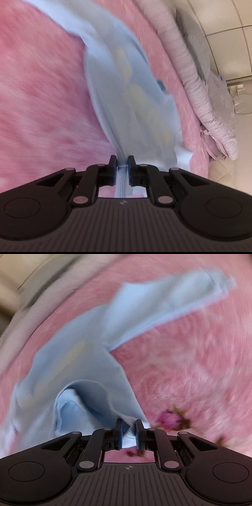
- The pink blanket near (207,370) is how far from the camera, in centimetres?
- Depth: 22.3 cm.
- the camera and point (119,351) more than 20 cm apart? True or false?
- True
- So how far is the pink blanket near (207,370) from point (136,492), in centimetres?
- approx 23.7 cm
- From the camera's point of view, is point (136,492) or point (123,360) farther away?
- Probably point (123,360).
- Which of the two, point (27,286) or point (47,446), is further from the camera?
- Point (27,286) is more distant.
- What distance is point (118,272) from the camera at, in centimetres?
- That's 48.3 cm.
